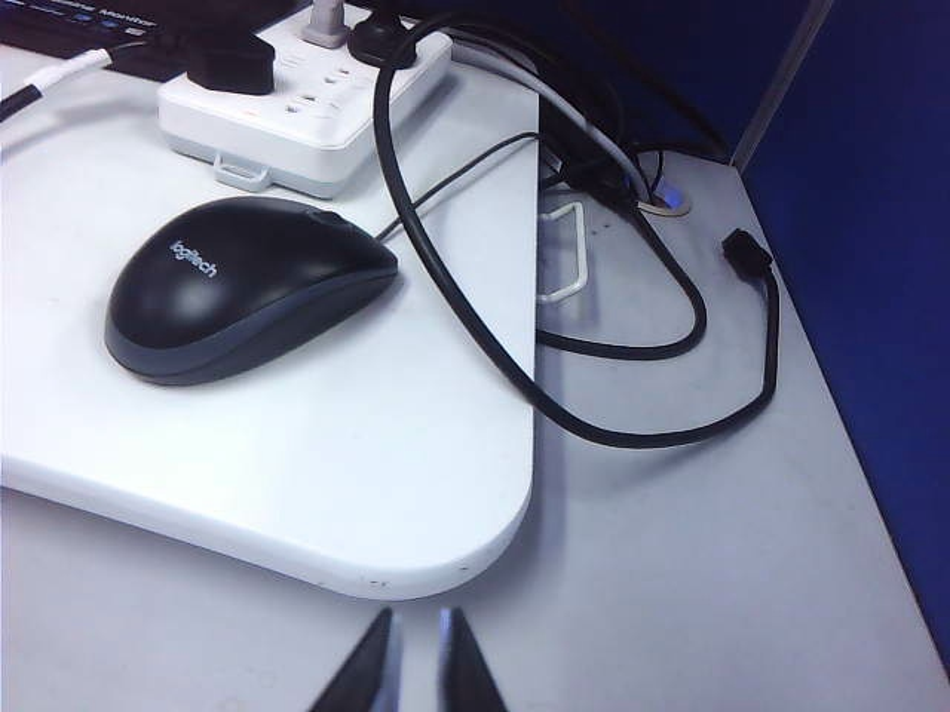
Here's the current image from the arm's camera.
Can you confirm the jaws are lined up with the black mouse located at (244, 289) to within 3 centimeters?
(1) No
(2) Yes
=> (1)
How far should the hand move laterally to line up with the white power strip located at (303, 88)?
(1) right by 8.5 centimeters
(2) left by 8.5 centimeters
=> (2)
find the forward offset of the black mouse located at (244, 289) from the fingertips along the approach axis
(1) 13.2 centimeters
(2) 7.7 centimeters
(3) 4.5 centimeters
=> (1)
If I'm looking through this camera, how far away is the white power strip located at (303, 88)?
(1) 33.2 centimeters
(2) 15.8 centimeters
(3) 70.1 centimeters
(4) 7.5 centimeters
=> (1)
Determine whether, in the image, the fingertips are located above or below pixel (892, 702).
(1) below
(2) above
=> (2)
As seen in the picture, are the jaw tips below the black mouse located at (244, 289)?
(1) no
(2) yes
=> (2)
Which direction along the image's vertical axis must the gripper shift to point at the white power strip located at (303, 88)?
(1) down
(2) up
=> (2)
